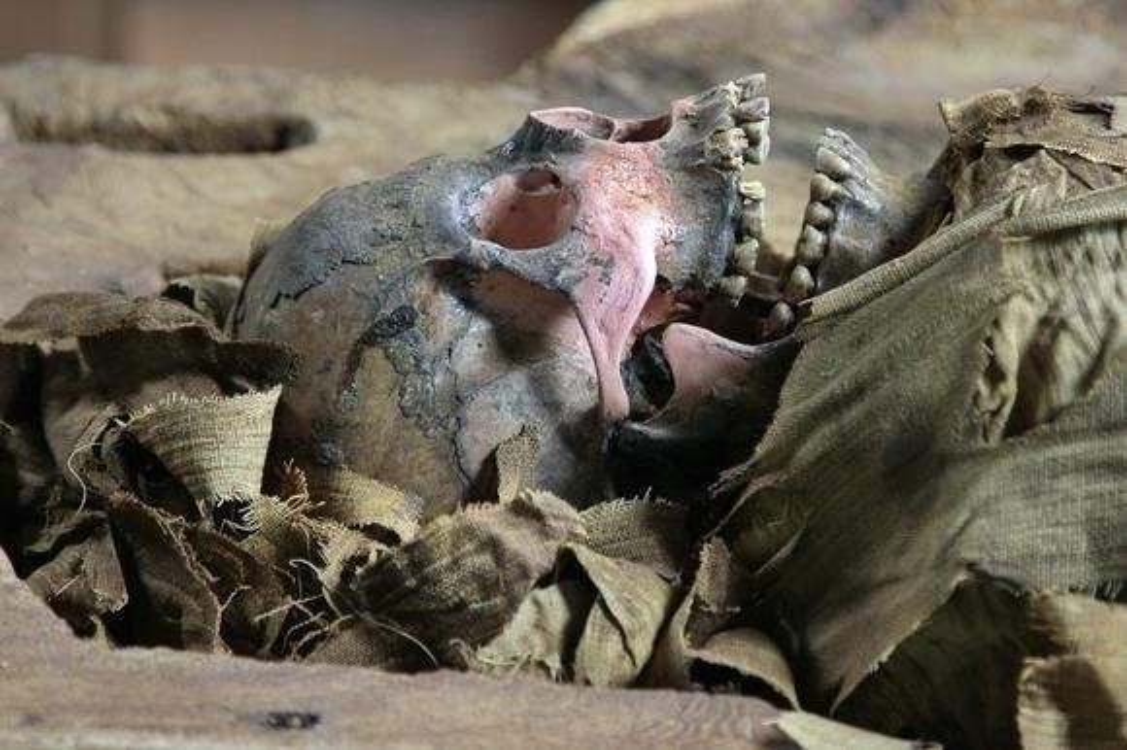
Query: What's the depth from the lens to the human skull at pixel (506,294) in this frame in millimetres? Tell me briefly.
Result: Maybe 829 mm.
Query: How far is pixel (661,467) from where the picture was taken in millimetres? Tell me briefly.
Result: Maybe 823 mm.
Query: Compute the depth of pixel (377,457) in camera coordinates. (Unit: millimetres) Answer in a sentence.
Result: Its depth is about 820 mm.
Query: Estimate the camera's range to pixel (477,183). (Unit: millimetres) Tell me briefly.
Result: Maybe 857 mm.
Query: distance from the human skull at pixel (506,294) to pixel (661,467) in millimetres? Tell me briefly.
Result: Best guess: 75 mm.
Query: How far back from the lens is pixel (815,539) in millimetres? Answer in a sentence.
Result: Its depth is about 766 mm.
